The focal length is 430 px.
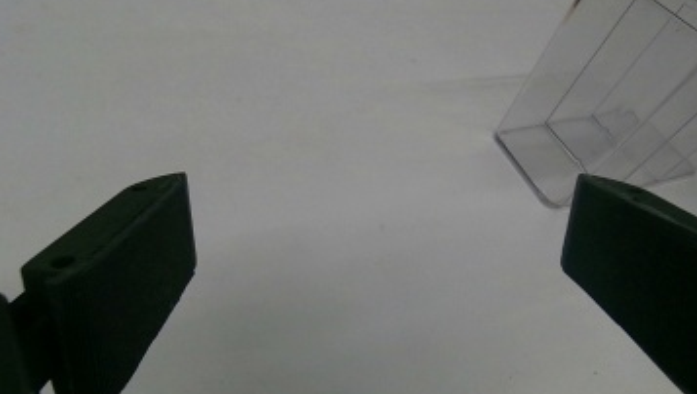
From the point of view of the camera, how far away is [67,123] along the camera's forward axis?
20.0 cm

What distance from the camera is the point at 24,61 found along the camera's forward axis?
0.220 meters

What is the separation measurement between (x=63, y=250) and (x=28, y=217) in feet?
0.434

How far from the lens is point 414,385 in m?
0.156

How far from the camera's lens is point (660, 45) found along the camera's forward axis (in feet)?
0.513

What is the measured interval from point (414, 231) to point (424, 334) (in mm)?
49

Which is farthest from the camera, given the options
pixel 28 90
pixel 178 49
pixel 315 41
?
pixel 315 41

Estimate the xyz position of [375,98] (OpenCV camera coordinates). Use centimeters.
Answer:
(1.7, -5.9, 25.5)

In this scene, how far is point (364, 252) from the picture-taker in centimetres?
18.7

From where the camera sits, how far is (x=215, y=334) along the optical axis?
15.5 centimetres

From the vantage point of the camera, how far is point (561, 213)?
8.79 inches

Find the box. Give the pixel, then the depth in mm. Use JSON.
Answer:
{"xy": [639, 92], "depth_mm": 169}

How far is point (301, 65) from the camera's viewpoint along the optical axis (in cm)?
26.1

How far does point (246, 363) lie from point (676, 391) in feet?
0.570

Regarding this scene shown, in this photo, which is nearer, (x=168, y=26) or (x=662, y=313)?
(x=662, y=313)

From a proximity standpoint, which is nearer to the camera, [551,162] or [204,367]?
[204,367]

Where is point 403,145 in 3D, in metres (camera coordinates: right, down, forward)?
(0.030, -0.029, 0.234)

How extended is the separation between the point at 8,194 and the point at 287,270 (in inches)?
4.64
